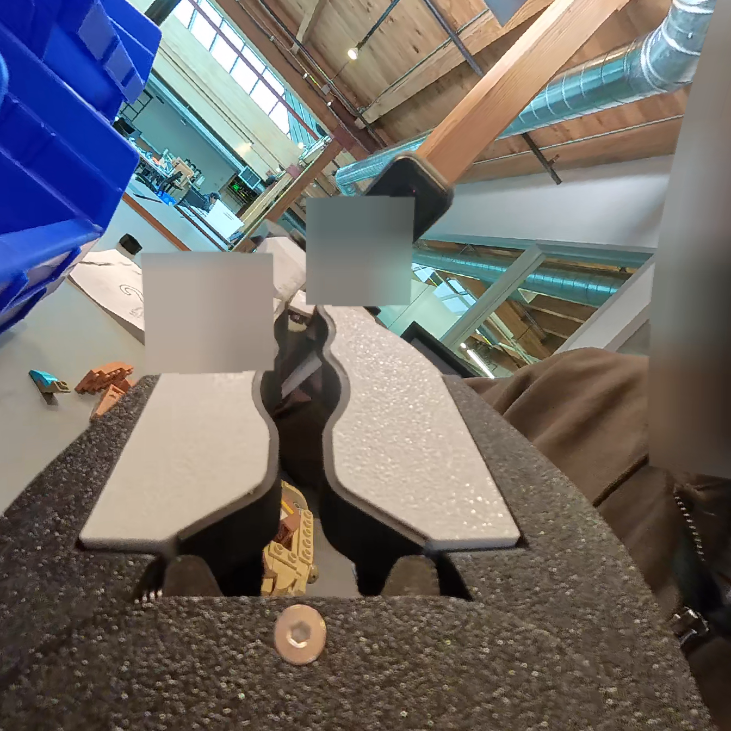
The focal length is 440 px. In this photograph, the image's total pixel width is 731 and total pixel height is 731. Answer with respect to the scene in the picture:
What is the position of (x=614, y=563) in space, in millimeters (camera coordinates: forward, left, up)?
(68, -33, -27)

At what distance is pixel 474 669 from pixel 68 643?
45mm

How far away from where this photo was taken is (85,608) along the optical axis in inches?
2.10

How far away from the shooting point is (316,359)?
176 millimetres

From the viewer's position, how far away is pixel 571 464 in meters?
0.338

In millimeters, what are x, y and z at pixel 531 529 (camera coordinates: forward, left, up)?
(71, -23, -24)

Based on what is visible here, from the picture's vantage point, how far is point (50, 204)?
0.229m

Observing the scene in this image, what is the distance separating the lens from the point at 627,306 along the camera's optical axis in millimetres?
2368

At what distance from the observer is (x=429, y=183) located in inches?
9.93

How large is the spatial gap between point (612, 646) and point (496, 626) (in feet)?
0.050

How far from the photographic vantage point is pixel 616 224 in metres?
2.826

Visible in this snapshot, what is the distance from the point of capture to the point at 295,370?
185mm

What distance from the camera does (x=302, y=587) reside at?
0.707 feet

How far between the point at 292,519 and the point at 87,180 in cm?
23.0

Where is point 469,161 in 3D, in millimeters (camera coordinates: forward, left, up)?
(1782, -398, 823)
